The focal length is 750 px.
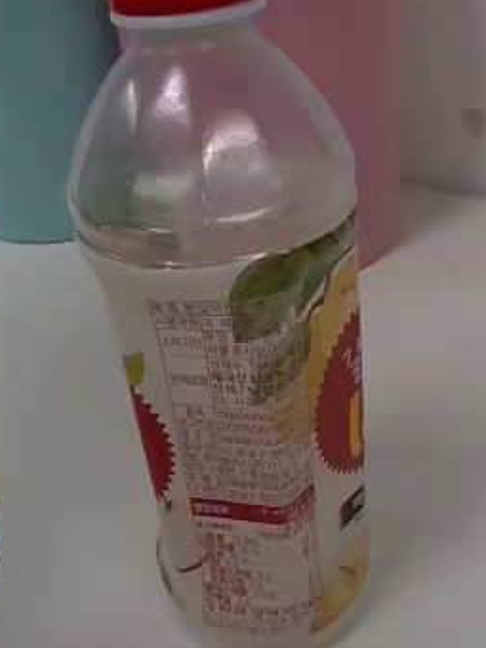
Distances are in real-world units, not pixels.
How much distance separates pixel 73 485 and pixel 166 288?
6.79 inches

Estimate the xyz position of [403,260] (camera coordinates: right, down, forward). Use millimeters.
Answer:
(92, -37, 430)

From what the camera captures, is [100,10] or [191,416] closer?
[191,416]

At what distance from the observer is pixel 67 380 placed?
366 millimetres

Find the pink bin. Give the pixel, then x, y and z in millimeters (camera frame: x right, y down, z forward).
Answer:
(324,8), at (38, -145, 338)

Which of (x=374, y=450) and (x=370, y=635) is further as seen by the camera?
(x=374, y=450)

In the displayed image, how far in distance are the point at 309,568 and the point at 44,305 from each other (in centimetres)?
26.3

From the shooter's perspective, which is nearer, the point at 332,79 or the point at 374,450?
the point at 374,450

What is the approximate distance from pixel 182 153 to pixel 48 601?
0.18m

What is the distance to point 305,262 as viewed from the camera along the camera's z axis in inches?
6.44

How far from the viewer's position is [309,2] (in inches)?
13.16

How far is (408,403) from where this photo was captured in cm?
32.7

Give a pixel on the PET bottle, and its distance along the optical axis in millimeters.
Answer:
(227,294), 160 millimeters

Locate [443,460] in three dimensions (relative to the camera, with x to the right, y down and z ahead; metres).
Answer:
(0.079, 0.054, 0.296)

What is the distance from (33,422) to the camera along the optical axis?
13.49 inches

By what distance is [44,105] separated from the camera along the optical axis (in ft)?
1.45

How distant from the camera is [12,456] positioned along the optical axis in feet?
1.07

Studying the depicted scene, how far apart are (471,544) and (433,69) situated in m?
0.32

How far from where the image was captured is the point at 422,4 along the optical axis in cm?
44.7
